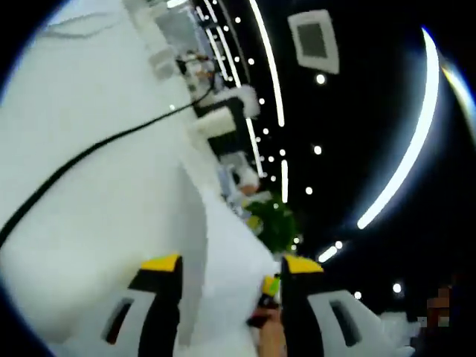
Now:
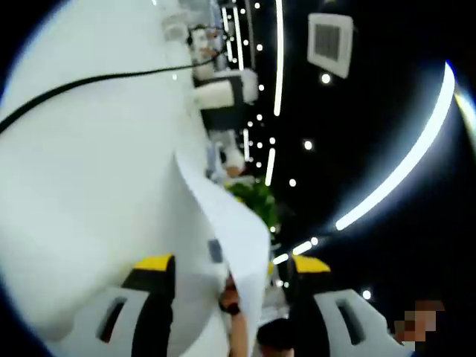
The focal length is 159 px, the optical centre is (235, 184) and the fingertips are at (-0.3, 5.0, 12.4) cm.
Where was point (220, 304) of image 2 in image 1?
[248, 320]
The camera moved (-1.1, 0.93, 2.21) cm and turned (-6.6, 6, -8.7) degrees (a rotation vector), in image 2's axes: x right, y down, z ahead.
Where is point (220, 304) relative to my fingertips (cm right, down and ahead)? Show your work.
In image 1: (248, 320)
Lens distortion: too large to triangulate
Depth by eye ~ 27.8 cm
Right of the camera ~ -3.2 cm
Down from the camera ~ 26.8 cm
From the fingertips = (right, down, depth) - fingertips = (-3.2, 26.8, 27.8) - (-0.3, 5.0, 12.4) = (-2.9, 21.8, 15.4) cm
Between the fingers? no
